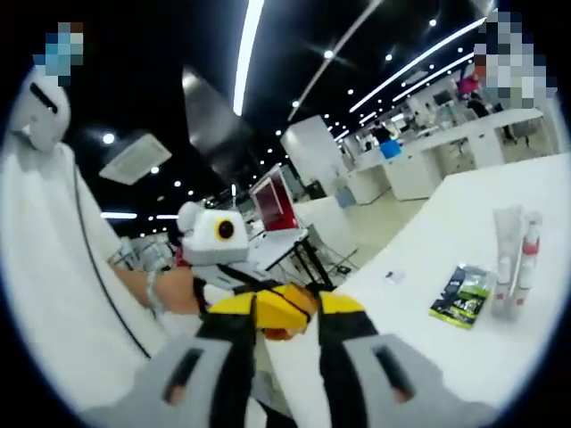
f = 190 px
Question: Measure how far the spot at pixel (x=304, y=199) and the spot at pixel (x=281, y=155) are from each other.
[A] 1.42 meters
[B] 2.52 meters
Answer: [A] 1.42 meters

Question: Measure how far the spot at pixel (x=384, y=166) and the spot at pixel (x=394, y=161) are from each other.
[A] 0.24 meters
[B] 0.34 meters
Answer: [A] 0.24 meters

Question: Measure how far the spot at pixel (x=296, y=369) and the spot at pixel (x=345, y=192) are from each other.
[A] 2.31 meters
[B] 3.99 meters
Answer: [B] 3.99 meters

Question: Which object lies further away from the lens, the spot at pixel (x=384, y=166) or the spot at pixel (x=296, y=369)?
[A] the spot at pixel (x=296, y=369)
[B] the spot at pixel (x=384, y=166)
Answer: [B] the spot at pixel (x=384, y=166)

